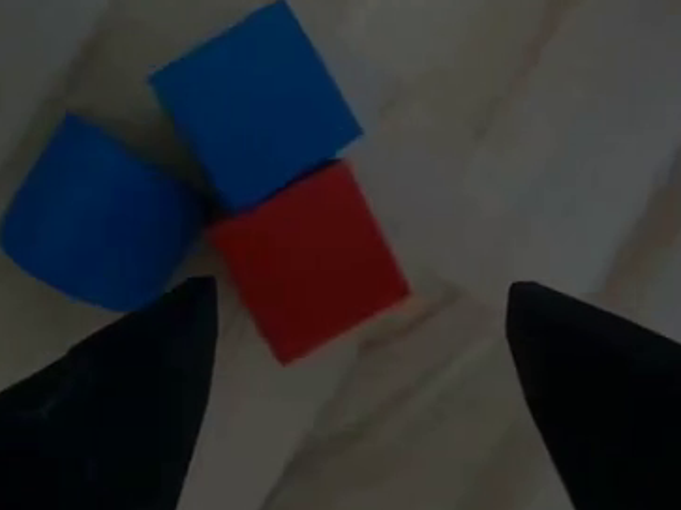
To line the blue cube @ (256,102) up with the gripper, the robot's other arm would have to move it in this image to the right.
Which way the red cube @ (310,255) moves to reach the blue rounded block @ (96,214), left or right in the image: left.
